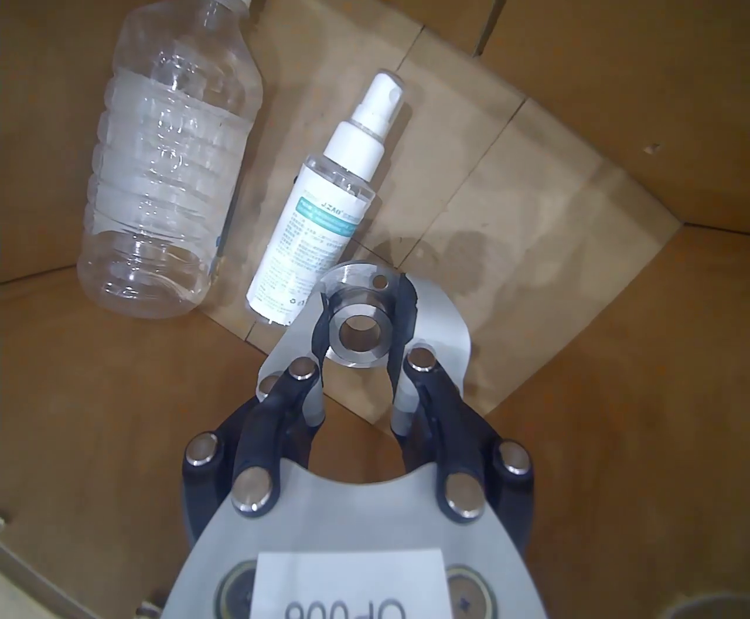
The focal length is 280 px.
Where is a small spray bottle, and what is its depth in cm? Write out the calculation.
Pixel: (331, 196)
Opposite edges: (297, 179), (363, 215)
Size in pixels = √((363 - 297)² + (215 - 179)²) = 75 px
True size ≈ 3.6 cm
Distance = focal length × true size / size in pixels = 280 × 3.6 / 75 = 13.4 cm
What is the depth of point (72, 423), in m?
0.114
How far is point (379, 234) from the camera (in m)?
0.162
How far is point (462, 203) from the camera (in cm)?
14.9
